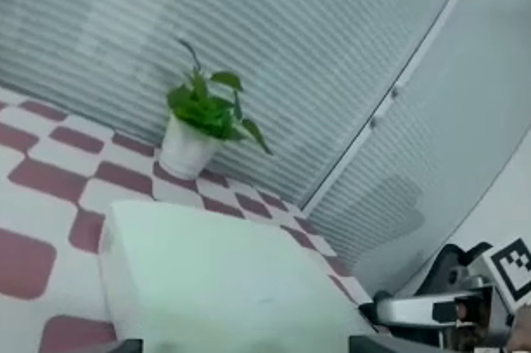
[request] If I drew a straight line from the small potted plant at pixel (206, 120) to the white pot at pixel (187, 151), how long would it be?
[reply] 6.2 centimetres
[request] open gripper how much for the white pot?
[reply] 8.4 centimetres
